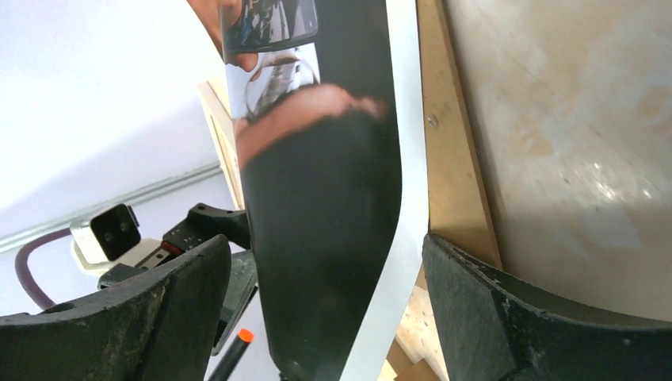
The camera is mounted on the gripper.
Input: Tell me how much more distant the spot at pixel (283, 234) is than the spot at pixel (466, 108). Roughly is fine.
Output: Around 9 centimeters
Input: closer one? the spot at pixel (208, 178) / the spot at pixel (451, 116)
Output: The spot at pixel (451, 116)
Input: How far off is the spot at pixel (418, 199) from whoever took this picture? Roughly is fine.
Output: Around 15 centimeters
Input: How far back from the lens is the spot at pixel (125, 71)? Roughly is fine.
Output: Around 58 centimeters
